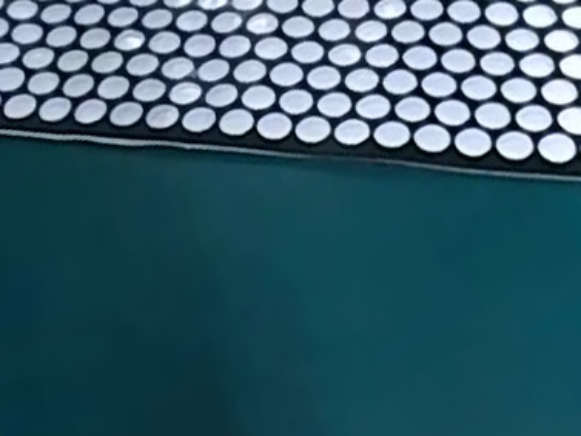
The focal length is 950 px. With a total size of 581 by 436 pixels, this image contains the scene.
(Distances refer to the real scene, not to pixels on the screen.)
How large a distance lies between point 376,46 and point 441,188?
0.05 m

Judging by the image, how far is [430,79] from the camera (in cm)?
28.7

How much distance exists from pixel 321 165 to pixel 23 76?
0.328 ft

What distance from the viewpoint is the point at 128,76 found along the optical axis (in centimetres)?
29.6

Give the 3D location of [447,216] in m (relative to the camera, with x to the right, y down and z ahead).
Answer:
(0.047, 0.000, 0.285)

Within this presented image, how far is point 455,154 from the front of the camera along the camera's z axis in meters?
0.27

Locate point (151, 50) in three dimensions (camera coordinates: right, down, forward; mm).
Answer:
(-44, -53, 300)

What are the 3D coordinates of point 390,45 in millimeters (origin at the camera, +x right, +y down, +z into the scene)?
(31, -54, 296)

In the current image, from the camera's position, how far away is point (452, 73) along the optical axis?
288mm

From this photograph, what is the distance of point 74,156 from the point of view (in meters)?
0.29

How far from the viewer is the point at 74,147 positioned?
0.29m

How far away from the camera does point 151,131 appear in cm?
28.6

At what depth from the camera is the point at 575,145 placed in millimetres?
272

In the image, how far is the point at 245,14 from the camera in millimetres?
308

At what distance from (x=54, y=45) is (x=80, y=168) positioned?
46 mm

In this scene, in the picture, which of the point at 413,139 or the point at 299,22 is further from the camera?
the point at 299,22

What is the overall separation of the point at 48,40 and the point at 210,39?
5.2 centimetres

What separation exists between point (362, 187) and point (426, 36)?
0.06m

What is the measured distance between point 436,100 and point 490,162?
0.03 m
